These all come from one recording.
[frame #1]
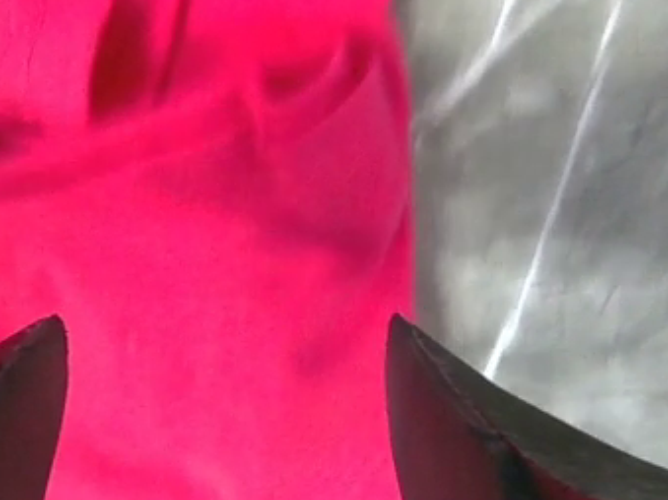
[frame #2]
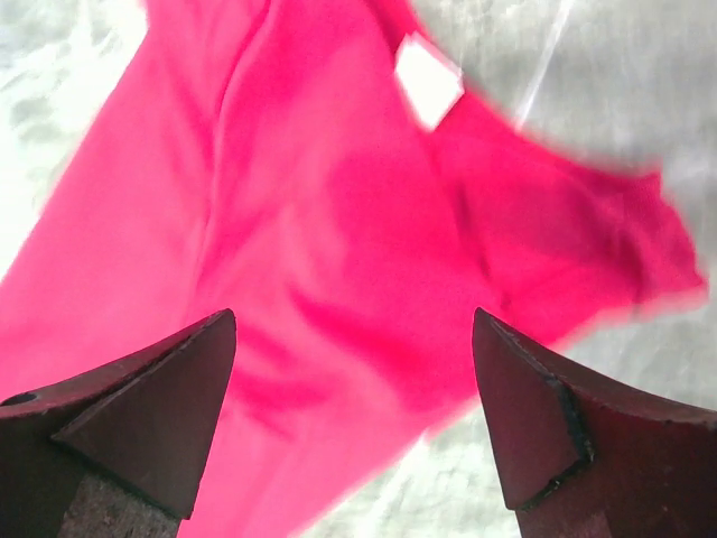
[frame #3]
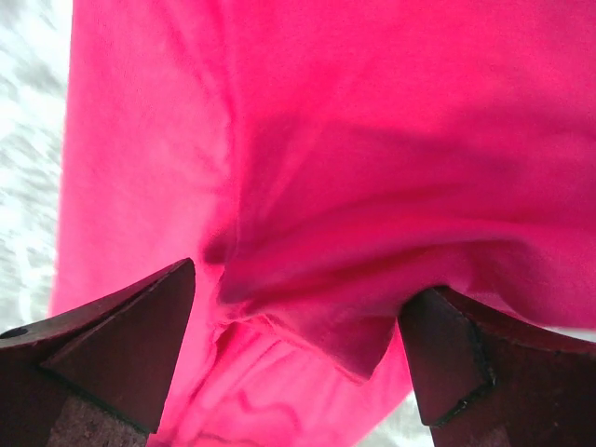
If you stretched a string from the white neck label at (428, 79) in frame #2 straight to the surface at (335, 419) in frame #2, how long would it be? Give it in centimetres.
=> 18 centimeters
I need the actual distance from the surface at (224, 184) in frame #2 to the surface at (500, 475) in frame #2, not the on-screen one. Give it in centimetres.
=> 16 centimeters
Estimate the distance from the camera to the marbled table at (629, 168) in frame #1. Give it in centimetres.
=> 17 centimeters
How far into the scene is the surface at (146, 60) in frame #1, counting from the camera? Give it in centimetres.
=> 17 centimeters
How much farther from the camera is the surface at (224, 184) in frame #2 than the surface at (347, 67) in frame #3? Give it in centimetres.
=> 8 centimeters
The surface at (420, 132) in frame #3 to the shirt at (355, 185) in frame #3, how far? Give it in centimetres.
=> 3 centimeters
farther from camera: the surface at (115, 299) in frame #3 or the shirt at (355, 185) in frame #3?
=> the shirt at (355, 185) in frame #3
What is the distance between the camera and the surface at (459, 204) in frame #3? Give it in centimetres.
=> 13 centimeters
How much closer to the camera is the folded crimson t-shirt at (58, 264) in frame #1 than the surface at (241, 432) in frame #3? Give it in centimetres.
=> 4 centimeters
